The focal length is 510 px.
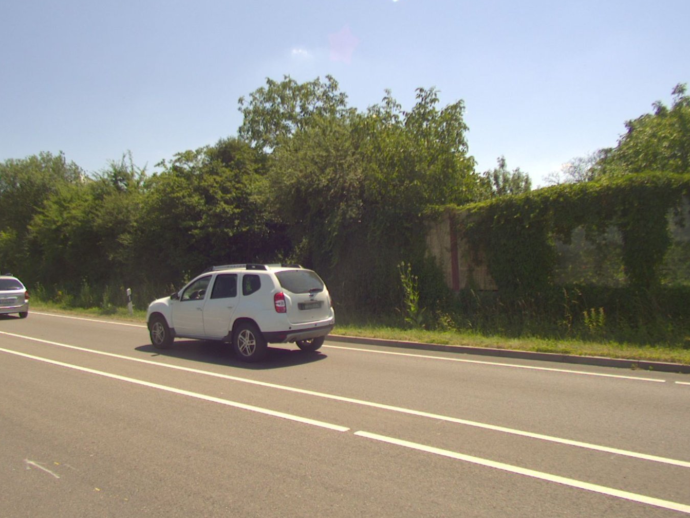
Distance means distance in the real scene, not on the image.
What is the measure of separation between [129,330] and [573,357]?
10.6m

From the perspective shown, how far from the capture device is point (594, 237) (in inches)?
461

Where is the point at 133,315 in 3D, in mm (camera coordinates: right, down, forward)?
(-7504, 1924, 17401)

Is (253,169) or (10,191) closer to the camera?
(253,169)

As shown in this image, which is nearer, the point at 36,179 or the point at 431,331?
the point at 431,331

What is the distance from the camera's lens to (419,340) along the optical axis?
33.5ft

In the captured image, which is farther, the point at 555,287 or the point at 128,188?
the point at 128,188

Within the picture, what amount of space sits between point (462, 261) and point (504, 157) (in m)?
3.52

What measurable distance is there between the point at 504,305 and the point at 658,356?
4463 mm

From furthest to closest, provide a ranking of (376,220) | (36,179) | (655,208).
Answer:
(36,179) → (376,220) → (655,208)

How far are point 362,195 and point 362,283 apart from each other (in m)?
8.11

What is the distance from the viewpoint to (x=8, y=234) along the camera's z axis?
4825cm

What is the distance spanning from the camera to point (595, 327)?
10903 mm

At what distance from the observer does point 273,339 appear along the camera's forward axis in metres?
8.29

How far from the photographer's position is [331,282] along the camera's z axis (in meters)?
7.77

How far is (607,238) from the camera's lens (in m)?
11.7

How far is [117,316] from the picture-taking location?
57.4ft

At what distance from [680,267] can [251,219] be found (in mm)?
15244

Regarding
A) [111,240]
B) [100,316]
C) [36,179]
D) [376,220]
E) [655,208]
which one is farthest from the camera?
[36,179]

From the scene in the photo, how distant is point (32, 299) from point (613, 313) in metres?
17.2

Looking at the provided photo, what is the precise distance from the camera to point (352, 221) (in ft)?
49.0

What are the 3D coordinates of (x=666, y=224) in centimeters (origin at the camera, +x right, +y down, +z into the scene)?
(617, -64, 1084)

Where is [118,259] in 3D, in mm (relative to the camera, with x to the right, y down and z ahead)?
(-11176, -20, 24164)
